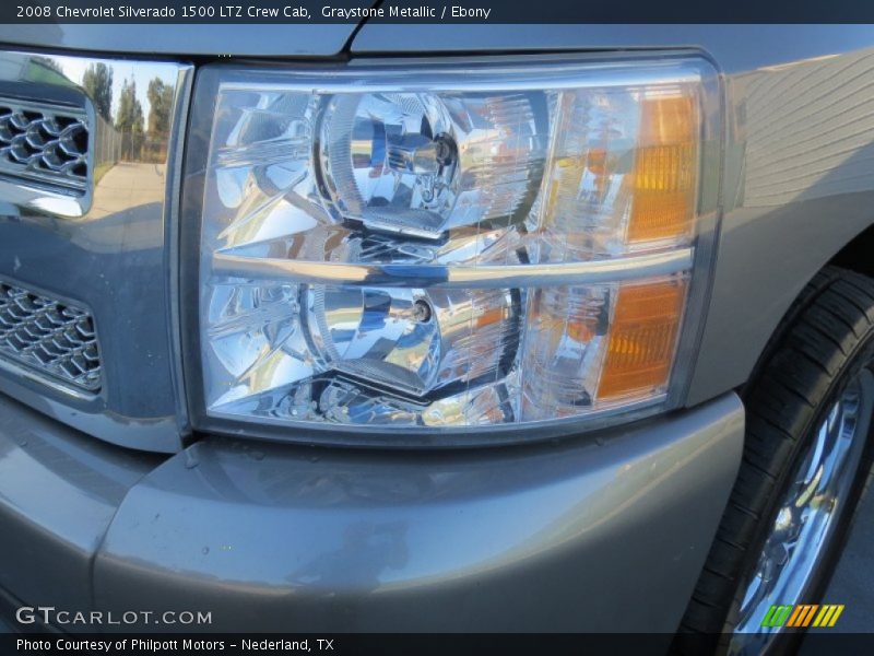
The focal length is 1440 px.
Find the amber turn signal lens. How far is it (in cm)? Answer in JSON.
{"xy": [664, 170], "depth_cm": 123.0}
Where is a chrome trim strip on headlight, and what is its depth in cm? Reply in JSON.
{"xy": [452, 274], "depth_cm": 121.5}
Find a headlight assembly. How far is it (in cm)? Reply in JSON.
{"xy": [449, 244], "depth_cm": 121.6}
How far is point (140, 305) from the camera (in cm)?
126.1
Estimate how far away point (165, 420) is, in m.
1.284
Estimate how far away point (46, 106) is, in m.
1.281
